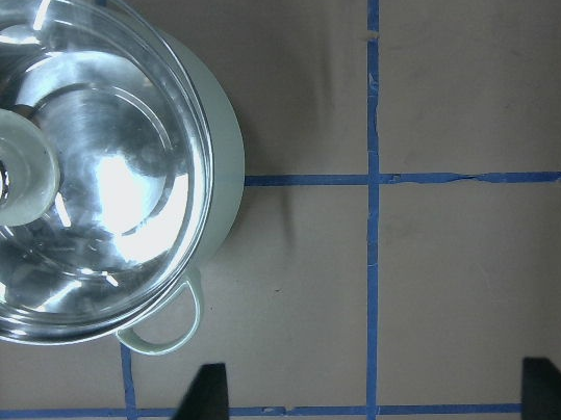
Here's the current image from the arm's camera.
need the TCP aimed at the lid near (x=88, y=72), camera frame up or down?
Up in the wrist-cam view.
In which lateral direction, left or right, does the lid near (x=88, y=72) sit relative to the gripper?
Left, as far as I can tell.
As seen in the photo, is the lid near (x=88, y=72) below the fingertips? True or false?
False.
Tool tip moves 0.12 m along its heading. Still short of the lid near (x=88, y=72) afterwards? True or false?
true
